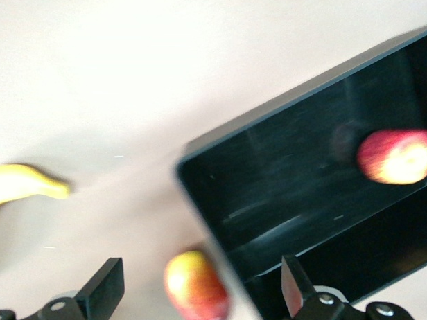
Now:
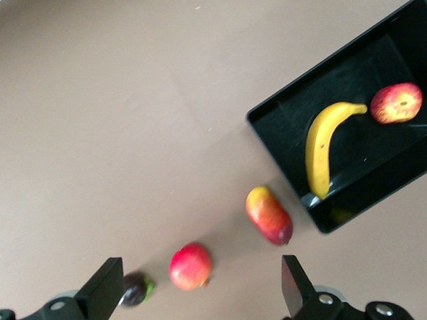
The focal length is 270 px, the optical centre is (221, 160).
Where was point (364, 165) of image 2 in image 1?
[335, 224]
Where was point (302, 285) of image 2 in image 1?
on the gripper
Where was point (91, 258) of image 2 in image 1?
out of view
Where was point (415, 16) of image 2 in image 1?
out of view
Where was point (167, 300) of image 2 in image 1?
out of view
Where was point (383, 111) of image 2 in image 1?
[380, 167]
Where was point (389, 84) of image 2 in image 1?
[387, 120]
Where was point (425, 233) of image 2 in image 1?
hidden
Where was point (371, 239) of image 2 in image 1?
hidden
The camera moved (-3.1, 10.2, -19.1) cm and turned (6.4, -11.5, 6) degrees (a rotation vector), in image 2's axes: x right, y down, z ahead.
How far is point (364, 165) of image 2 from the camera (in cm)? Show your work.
Same point in image 1: (335, 224)
Lens distortion: small
Corrected for the turn = (335, 224) rotated by (-6.4, 11.5, -6) degrees = (420, 249)
Parallax in y = 249 - 165 = 84 px
Pixels from centre = 249 - 160 = 89 px
Depth = (focal length * move down - pixels from centre * move ahead) / parallax = (270 * 10.2 - 89 * (-19.1)) / 84 = (2754 - (-1699.9)) / 84 = 4453.9 / 84 = 53.0 cm
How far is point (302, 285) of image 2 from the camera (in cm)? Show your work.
Same point in image 1: it moves with the camera, so can't triangulate
Depth ≈ 11.7 cm
